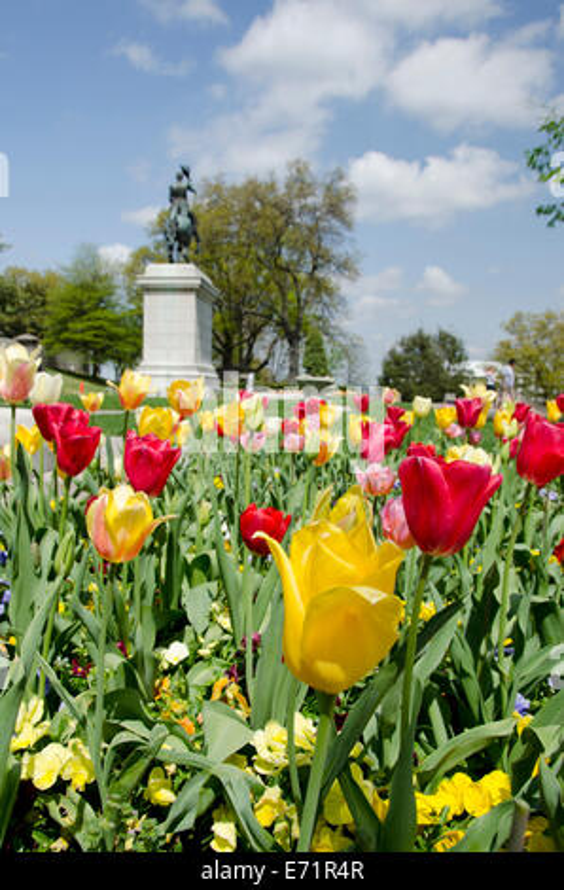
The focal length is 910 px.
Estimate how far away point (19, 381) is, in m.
0.845
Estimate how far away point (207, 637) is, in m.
0.858
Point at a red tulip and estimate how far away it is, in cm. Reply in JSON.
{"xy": [443, 500], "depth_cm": 46.3}
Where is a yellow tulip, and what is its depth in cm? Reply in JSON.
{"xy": [337, 597], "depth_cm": 38.2}
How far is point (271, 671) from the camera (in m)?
0.629
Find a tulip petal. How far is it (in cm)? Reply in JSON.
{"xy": [288, 605], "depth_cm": 39.7}
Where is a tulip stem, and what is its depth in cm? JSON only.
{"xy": [506, 586], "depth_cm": 66.9}
